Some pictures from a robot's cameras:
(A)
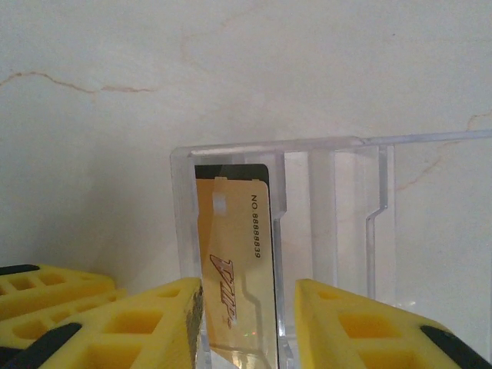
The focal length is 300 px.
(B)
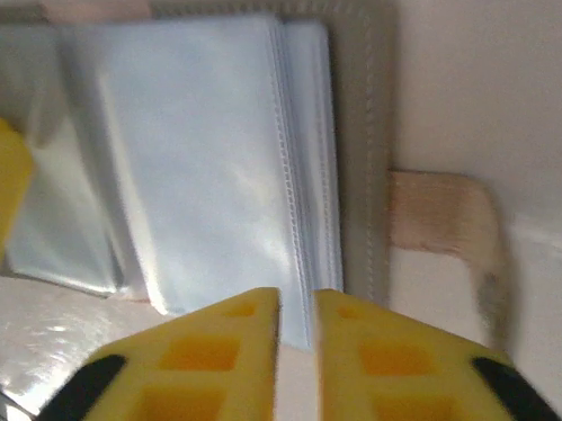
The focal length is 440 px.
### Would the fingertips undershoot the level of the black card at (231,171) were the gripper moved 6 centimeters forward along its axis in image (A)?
no

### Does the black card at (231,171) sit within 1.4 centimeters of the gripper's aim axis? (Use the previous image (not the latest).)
no

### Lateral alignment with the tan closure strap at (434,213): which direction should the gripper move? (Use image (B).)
right

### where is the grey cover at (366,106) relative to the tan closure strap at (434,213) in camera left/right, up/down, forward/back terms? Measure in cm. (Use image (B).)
1.6 centimeters to the left / 2.5 centimeters up / 0.3 centimeters back

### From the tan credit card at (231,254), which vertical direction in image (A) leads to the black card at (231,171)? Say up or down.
up

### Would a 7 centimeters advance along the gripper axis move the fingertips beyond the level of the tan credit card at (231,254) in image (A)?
yes

